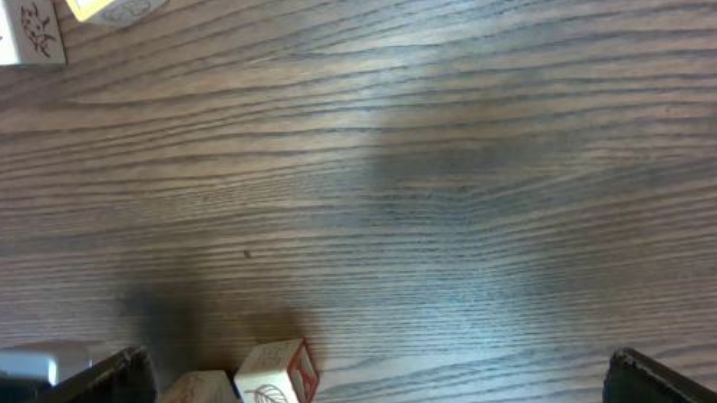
Prompt: Aligning with the cream block at (277, 377). Lateral correction? Vertical correction? No need to be exact. Answer in a sentence.
Response: The end effector points straight at the cream block at (277, 377) after shifting 5 centimetres to the left and 11 centimetres down.

Prompt: Compute the distance along the gripper's forward axis from the finger tips to the cream block at (277, 377). No need to be exact. Answer in a sentence.
Response: Moving straight along its axis, the tool tip reaches the level of the cream block at (277, 377) after 10 centimetres.

